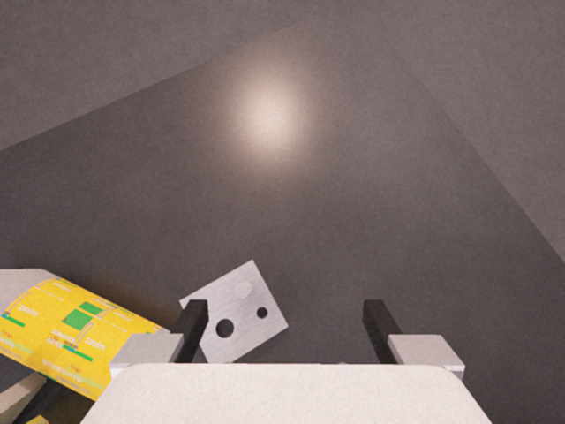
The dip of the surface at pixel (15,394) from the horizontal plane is 90 deg.
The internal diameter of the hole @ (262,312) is 1 cm.
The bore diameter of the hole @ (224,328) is 2 cm.
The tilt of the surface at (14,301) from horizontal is 25 deg.
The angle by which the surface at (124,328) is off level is 56 deg.
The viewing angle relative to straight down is 14 deg.
